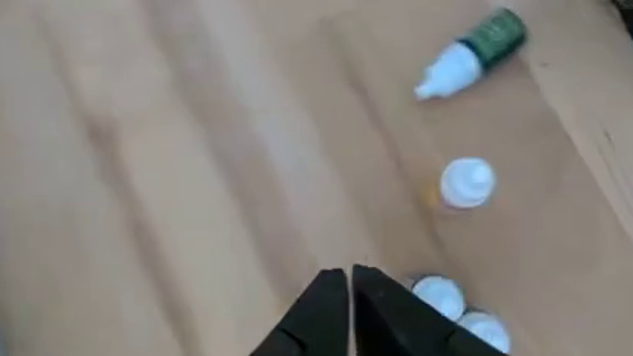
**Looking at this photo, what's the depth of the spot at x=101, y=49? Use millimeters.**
230 mm

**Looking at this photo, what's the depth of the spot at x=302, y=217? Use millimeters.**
212 mm

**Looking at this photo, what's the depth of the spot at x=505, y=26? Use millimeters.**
201 mm

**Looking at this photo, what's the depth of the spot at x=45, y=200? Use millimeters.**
221 mm

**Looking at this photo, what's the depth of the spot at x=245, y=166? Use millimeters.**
217 mm

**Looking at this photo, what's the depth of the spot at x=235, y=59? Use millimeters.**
225 mm

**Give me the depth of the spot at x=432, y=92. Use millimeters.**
206 mm

